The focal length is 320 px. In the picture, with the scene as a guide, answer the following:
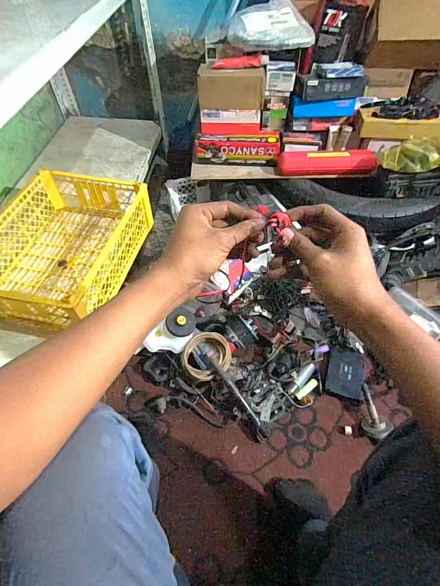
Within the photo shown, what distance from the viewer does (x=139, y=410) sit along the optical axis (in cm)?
79.7

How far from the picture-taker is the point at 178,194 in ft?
3.731

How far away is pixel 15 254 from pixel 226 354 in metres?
0.606

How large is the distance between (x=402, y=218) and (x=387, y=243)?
0.083 meters

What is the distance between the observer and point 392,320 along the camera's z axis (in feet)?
0.935

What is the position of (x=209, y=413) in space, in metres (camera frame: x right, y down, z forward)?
(-0.026, 0.290, 0.774)

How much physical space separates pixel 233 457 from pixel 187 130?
1.225 m

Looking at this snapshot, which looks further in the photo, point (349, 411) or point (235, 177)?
point (235, 177)

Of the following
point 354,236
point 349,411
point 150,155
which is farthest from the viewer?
point 150,155

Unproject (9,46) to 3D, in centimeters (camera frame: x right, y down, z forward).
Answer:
(-39.2, -46.2, 59.5)

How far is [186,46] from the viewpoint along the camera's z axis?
112.9 cm

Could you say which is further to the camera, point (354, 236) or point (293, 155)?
point (293, 155)

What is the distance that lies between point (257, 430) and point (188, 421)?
0.165 m

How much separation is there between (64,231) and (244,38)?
2.367 feet

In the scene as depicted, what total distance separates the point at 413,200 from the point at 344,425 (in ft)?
2.178

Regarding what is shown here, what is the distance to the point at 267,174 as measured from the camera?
3.275 ft

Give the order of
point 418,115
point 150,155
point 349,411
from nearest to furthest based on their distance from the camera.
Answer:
point 349,411
point 418,115
point 150,155

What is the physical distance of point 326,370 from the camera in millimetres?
841

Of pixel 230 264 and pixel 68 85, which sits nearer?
pixel 230 264

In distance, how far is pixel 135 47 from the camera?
113.8cm

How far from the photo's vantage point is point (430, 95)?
36.47 inches

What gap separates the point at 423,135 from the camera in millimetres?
874

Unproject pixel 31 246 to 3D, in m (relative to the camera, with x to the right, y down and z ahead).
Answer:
(-0.516, -0.127, 0.878)
